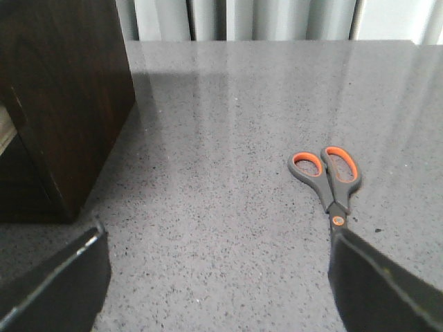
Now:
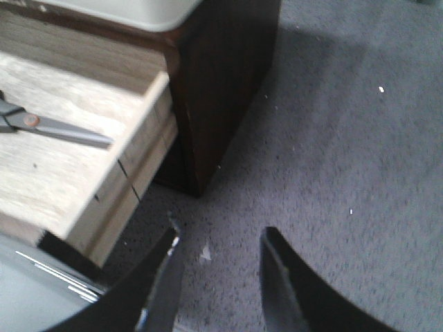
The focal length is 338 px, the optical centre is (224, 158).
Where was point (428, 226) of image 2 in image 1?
[300, 184]
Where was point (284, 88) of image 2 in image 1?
[150, 114]
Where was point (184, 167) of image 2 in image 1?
[40, 182]
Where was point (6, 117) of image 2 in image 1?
out of view
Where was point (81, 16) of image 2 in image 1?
out of view
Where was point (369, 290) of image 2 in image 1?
[262, 251]
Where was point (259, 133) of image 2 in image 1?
[132, 153]
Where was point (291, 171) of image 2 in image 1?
[168, 175]
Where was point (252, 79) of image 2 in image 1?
[111, 103]
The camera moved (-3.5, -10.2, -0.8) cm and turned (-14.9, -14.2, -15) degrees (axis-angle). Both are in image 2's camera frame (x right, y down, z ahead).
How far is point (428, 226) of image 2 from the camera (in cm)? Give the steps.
Match in image 1: (300, 184)
Lens distortion: small
With the camera's turn undone = (300, 184) rotated by (14.9, 14.2, 15) degrees = (397, 127)
Disparity in y = 127 − 226 = -99 px
Pixels from centre = 127 − 158 = -31 px
Depth = (focal length × move down − pixels from centre × move ahead) ÷ disparity = (338 × (-10.2) − (-31) × (-0.8)) ÷ (-99) = (-3447.6 − 24.8) ÷ (-99) = -3472.4 ÷ (-99) = 35.1 cm
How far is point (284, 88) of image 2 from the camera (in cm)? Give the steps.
Match in image 1: (150, 114)
Lens distortion: small
With the camera's turn undone = (150, 114) rotated by (14.9, 14.2, 15) degrees = (259, 14)
Disparity in y = 14 − 88 = -74 px
Pixels from centre = 14 − 158 = -144 px
Depth = (focal length × move down − pixels from centre × move ahead) ÷ disparity = (338 × (-10.2) − (-144) × (-0.8)) ÷ (-74) = (-3447.6 − 115.2) ÷ (-74) = -3562.8 ÷ (-74) = 48.1 cm
